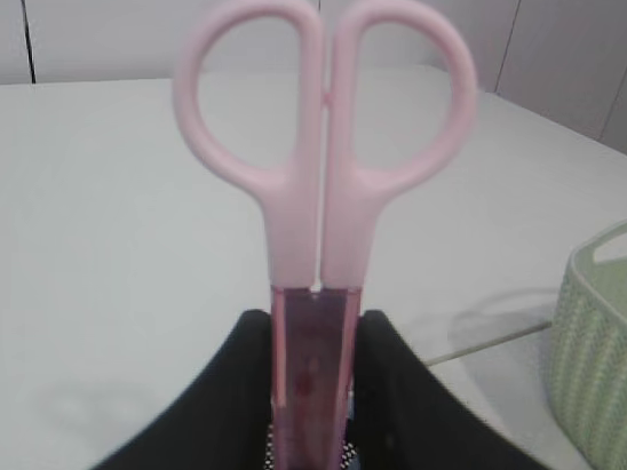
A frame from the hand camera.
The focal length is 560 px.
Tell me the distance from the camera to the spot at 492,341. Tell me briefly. Maybe 0.370 meters.
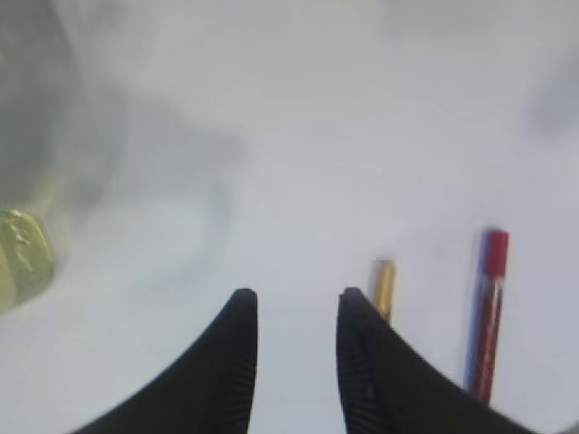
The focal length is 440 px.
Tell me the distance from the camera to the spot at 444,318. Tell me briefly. Maybe 0.312 meters.
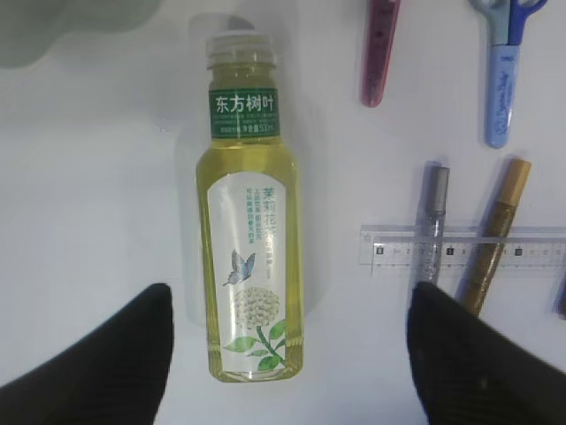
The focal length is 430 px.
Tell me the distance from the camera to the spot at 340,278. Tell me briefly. Maybe 0.317 meters.
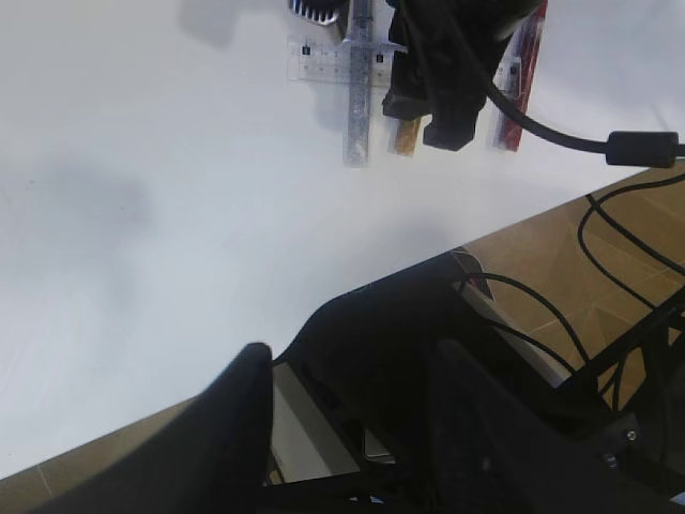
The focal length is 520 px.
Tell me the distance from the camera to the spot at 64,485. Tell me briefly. Maybe 0.972 meters.
